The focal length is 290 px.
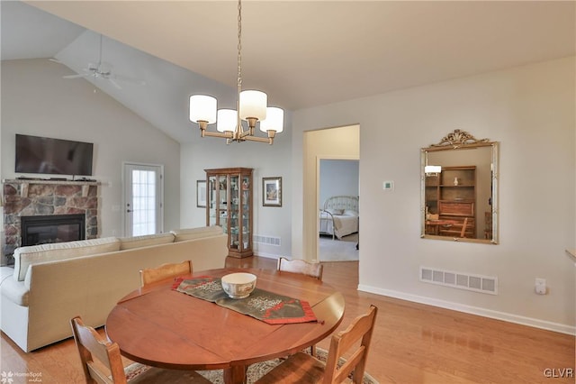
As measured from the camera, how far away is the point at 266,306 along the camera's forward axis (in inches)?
58.1

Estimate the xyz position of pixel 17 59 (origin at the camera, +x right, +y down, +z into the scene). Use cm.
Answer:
(-459, -225, 493)

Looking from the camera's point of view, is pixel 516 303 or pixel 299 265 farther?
pixel 516 303

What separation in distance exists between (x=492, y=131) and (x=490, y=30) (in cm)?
108

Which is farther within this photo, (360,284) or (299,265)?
(360,284)

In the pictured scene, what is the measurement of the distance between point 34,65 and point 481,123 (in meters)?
7.04

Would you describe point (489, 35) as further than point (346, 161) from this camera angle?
No

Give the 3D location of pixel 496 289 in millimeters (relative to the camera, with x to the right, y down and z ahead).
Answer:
(2153, 1009, 2998)

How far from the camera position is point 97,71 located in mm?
4160

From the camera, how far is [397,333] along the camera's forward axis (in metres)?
2.66

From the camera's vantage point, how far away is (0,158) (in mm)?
4840

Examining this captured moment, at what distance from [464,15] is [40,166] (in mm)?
6582

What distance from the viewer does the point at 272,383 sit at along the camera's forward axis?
1.32 m

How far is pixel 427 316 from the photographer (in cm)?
302

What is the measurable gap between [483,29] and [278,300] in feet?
8.43

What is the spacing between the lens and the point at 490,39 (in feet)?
7.99

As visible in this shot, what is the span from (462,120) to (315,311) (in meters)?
2.82

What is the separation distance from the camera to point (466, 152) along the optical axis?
3.15 m

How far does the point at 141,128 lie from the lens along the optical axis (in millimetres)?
6766

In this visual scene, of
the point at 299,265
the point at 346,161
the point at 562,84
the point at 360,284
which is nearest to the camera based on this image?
the point at 299,265

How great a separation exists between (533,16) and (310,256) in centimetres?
398

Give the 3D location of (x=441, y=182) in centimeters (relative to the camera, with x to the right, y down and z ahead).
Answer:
(175, -11, 331)

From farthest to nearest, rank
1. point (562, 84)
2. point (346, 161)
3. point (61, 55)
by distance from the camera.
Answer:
point (346, 161), point (61, 55), point (562, 84)
